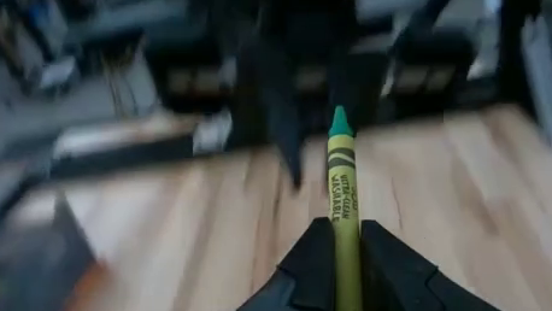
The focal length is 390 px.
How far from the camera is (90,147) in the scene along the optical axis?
0.679 m

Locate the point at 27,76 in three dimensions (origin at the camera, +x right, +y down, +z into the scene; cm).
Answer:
(-247.5, -78.4, 415.1)

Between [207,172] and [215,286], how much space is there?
0.202 m

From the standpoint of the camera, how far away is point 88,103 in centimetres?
356.0

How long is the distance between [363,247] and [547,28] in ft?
1.566

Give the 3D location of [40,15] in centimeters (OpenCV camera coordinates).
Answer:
(-239.2, -142.9, 425.0)

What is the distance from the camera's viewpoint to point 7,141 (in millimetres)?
3270

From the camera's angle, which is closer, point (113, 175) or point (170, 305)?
point (170, 305)

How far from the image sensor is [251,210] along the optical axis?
0.456 metres

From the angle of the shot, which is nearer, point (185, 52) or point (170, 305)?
point (185, 52)

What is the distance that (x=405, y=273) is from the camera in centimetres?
7.1

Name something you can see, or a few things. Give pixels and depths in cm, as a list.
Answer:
- thin yellow-green wax crayon [342, 210]: 10.0 cm

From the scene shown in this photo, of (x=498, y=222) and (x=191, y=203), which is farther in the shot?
(x=191, y=203)

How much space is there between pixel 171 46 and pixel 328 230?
6.40 inches

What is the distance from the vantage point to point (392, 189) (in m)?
0.417

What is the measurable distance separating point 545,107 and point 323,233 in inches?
17.31

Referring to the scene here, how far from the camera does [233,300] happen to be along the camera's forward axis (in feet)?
1.162

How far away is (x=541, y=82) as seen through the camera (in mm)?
417
